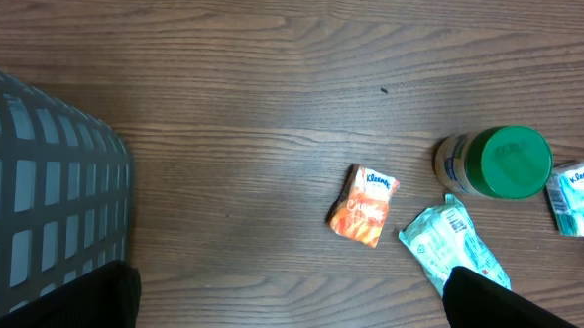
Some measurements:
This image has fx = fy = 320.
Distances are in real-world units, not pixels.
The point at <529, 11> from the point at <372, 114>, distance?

8.6 in.

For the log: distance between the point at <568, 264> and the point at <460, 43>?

11.2 in.

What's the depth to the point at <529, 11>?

14.4 in.

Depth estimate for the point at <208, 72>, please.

13.8 in.

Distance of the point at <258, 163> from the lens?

13.9 in.

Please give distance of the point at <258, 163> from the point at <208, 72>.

4.4 in.

